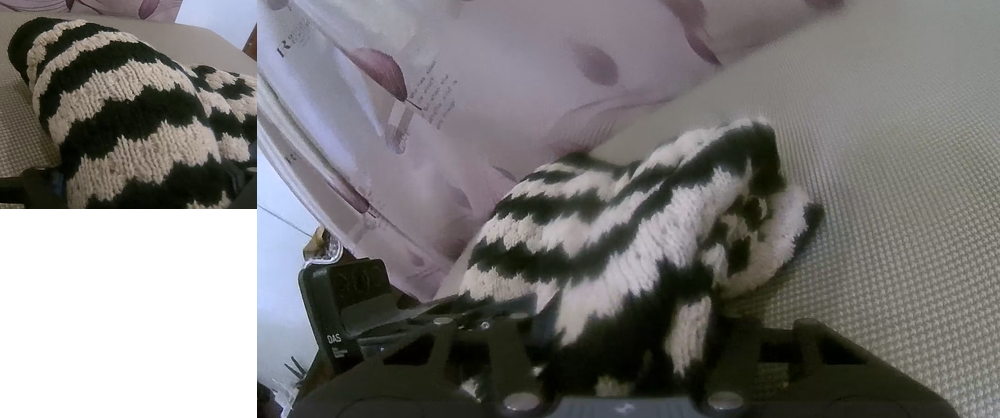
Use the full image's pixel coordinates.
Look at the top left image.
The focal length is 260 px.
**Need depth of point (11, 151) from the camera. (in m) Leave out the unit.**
0.165

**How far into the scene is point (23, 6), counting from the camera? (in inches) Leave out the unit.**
13.6

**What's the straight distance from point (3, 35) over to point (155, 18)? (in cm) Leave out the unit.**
32.6

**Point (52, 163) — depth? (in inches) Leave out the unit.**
6.7

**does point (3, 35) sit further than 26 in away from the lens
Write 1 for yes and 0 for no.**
0

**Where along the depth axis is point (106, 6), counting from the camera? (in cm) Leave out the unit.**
41.1

